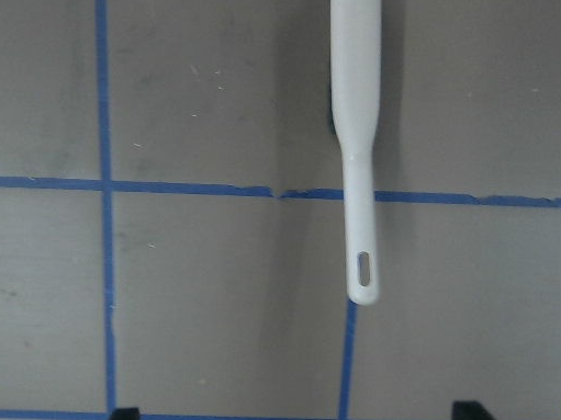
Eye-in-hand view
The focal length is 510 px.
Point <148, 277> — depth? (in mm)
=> 482 mm
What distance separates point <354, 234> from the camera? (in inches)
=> 16.1 in
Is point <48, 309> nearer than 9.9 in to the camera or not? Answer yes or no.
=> no
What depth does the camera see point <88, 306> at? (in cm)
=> 48.3 cm
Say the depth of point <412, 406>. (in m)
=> 0.524 m
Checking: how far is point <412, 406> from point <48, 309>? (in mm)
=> 378 mm
